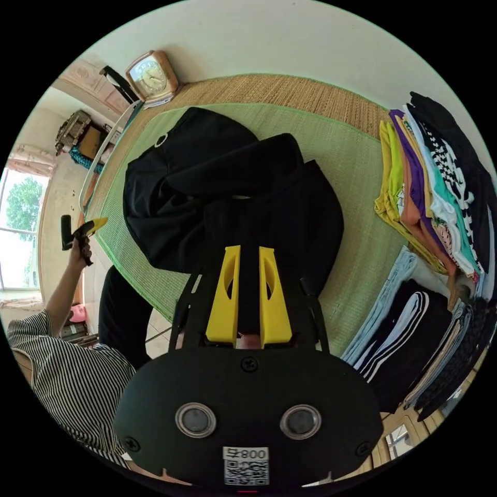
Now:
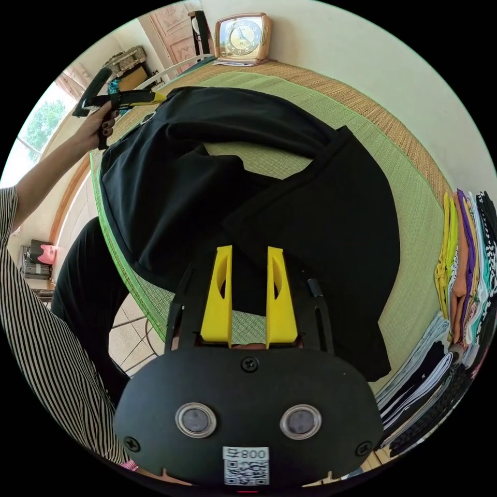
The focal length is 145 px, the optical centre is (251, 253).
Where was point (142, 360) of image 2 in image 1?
hidden
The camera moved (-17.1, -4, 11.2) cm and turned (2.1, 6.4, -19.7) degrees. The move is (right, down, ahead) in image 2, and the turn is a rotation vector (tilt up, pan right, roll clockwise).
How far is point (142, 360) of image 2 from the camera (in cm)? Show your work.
In image 1: hidden, so can't triangulate
Depth by eye ≈ 69.8 cm
